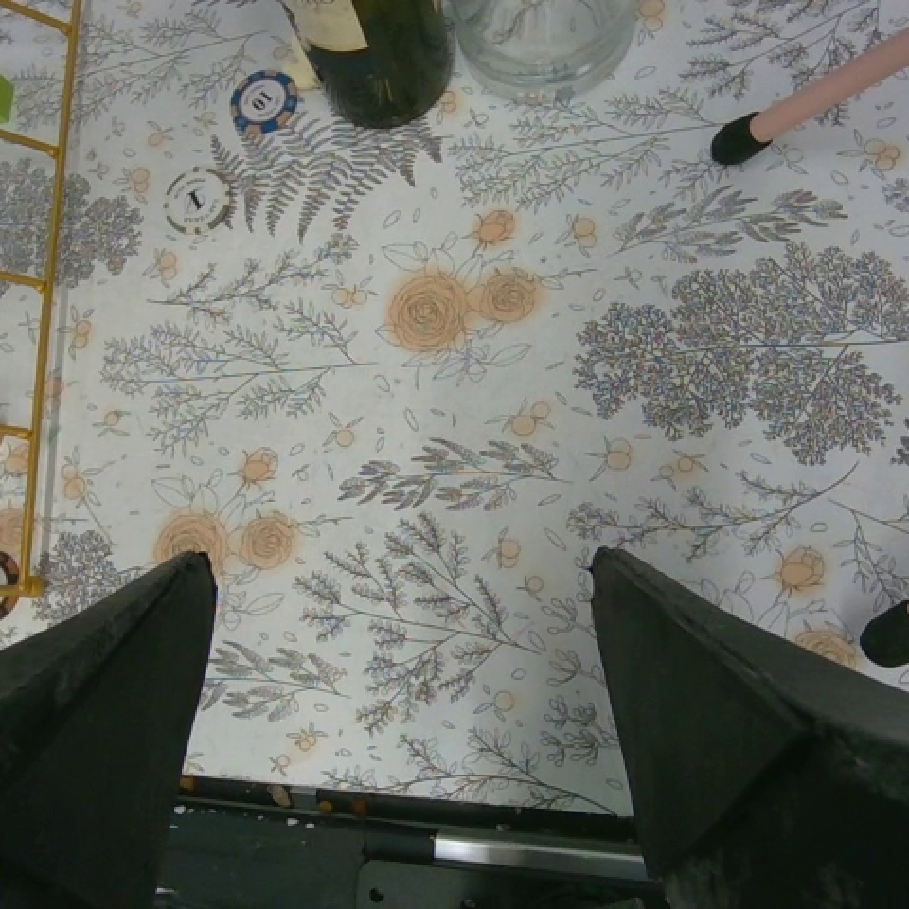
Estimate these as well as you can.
**Q: lateral offset of the wine bottle from the end effector's fingertips. Report lengths in centimetres.**
1.3 centimetres left

**After a 75 centimetres push forward along its pointing axis, is the end effector still shy of the wine bottle?**
no

